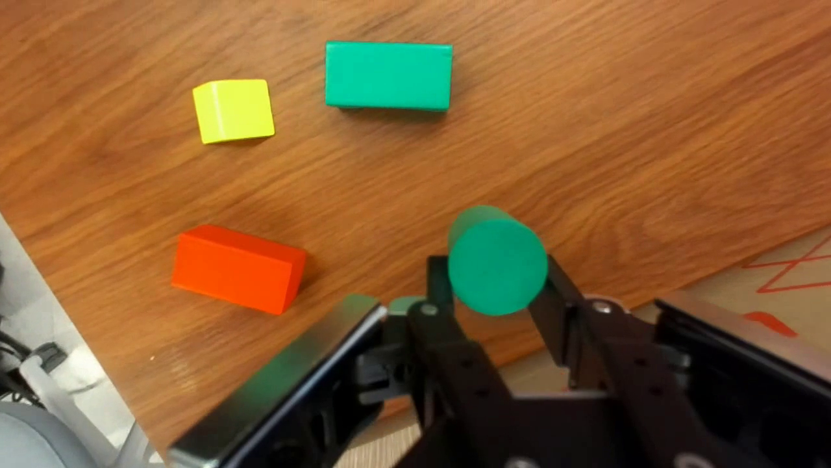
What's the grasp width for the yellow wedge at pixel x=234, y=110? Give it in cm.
~3.9 centimeters
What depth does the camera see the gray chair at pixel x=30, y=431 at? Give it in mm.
~710 millimeters
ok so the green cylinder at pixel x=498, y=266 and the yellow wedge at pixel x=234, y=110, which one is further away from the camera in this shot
the yellow wedge
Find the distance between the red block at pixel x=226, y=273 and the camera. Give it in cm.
~24.3 centimeters
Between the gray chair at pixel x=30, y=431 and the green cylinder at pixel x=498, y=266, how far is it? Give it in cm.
~86.9 centimeters
